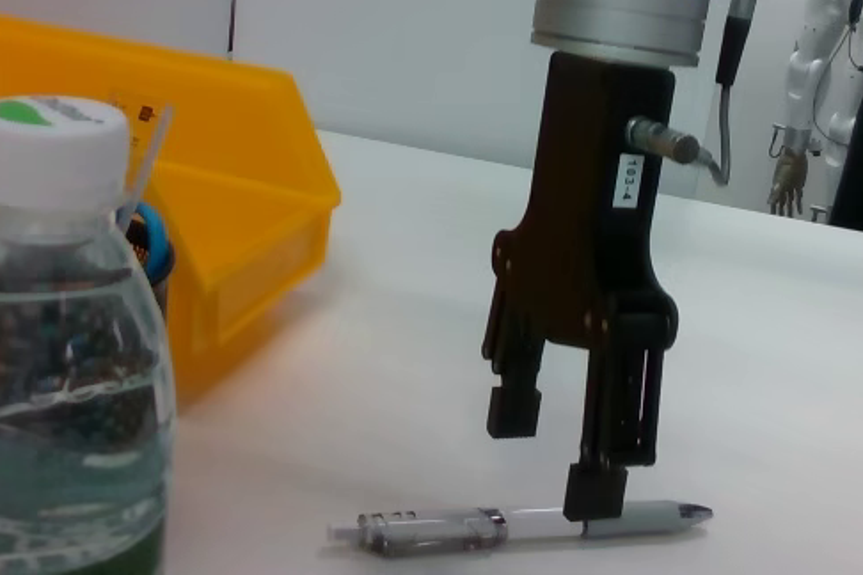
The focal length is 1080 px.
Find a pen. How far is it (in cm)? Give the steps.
Pixel: (411, 531)
Opposite edges: (329, 537), (708, 519)
Apparent size = sqrt((708 - 329)**2 + (537 - 519)**2) = 379 px
Actual size ~ 14.6 cm
Depth = focal length * actual size / apparent size = 1080 * 14.6 / 379 = 41.6 cm
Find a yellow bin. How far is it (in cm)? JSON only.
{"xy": [245, 189], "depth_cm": 56.2}
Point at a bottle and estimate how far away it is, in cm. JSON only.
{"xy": [48, 366], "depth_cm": 23.7}
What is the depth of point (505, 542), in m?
0.400
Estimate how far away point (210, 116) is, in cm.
56.5
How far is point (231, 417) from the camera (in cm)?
46.0
